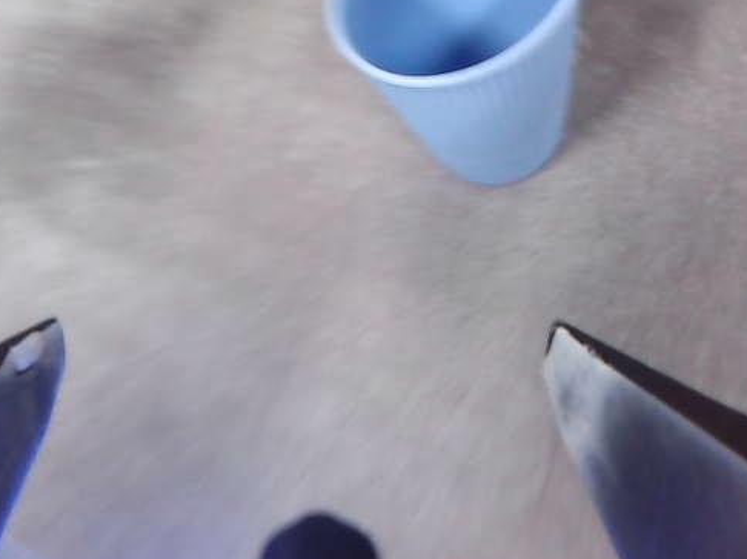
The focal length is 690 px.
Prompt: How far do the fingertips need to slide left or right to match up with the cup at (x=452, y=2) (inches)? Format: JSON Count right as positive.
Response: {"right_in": 2.3}

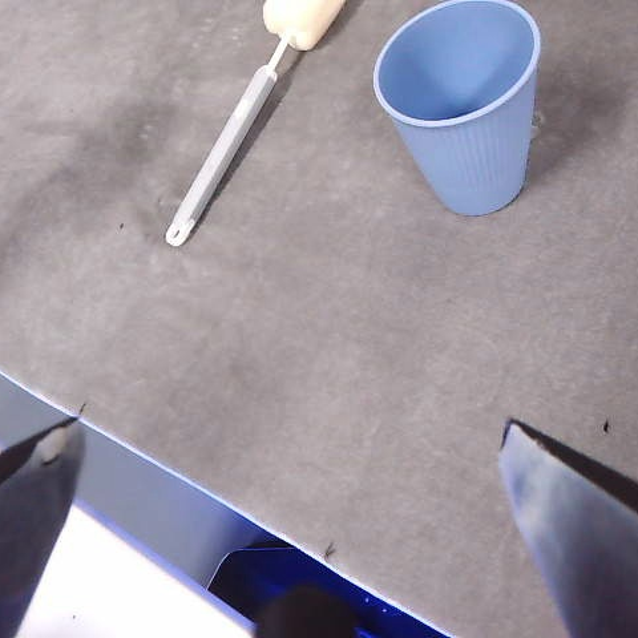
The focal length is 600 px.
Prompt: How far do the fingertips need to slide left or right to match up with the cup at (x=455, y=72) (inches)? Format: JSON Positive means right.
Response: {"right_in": 3.7}

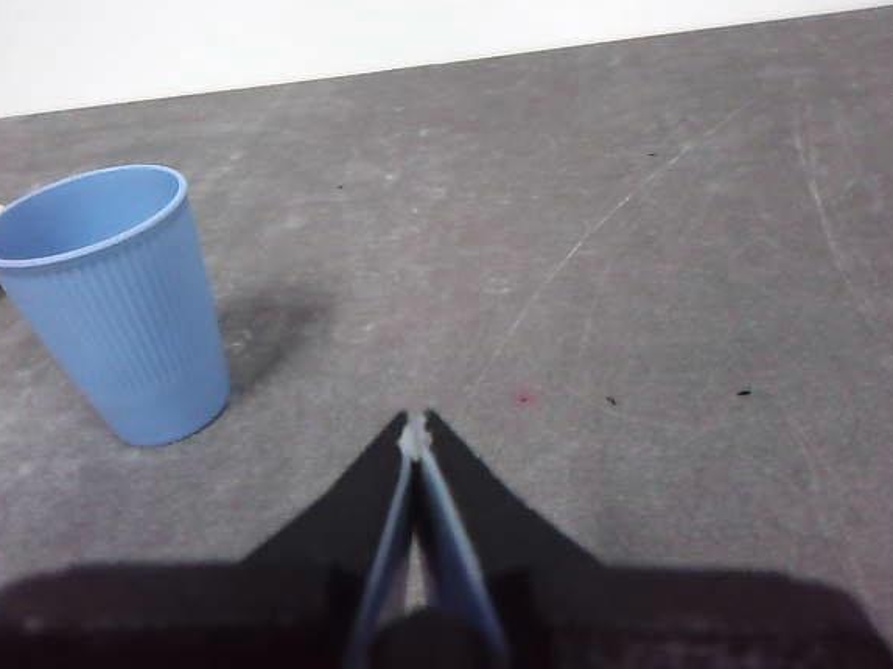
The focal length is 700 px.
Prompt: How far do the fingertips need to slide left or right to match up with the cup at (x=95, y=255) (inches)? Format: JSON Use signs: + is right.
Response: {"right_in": -4.5}

